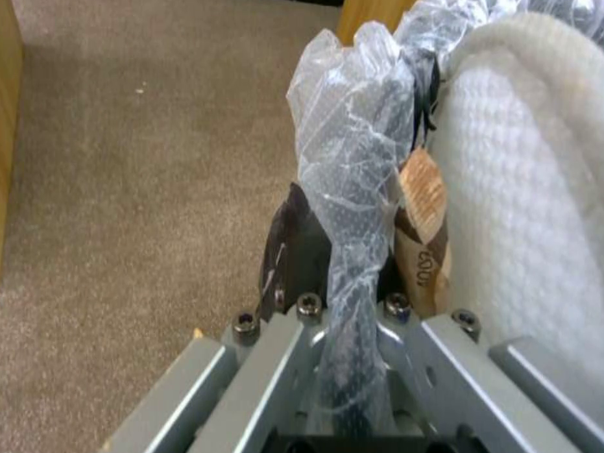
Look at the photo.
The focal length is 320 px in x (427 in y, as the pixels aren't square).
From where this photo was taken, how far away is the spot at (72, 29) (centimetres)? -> 62.2 centimetres
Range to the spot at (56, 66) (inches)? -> 21.8 inches
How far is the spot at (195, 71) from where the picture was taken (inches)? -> 26.1 inches
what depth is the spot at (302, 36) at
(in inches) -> 35.2 inches
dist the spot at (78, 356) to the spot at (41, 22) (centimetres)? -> 55.6 centimetres
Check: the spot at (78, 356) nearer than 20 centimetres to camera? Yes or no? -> no
